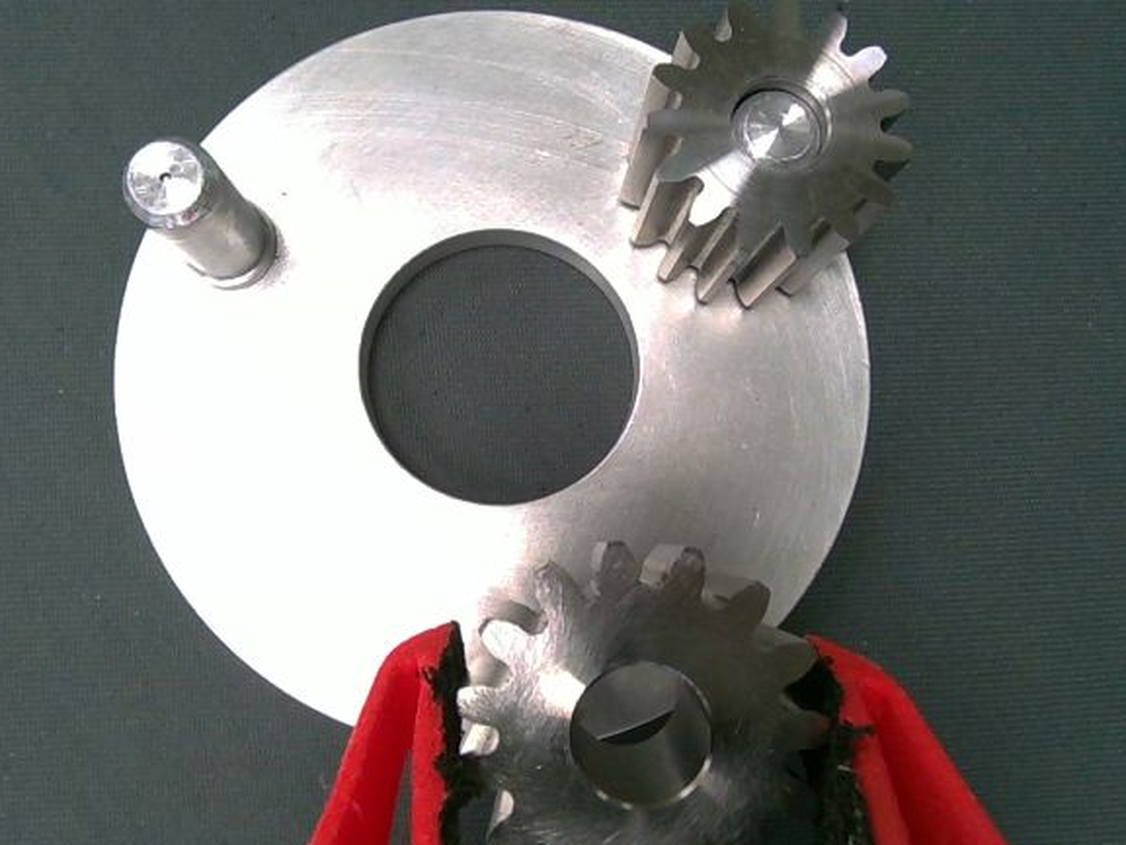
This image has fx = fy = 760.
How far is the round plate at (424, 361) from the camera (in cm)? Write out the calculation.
Real span ~ 13.0 cm
Endpoints: (120, 434), (845, 261)
Span in the image = sqrt((845 - 120)**2 + (434 - 261)**2) = 745 px
Distance from the camera = focal length * real span / span in the image = 760 * 13.0 / 745 = 13.3 cm
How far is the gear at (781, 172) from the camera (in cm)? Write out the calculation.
Real span ~ 3.9 cm
Endpoints: (657, 67), (858, 238)
Span in the image = sqrt((858 - 657)**2 + (238 - 67)**2) = 264 px
Distance from the camera = focal length * real span / span in the image = 760 * 3.9 / 264 = 11.2 cm
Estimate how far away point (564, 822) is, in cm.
7.8
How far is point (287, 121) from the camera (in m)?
0.13
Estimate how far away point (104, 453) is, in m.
0.14
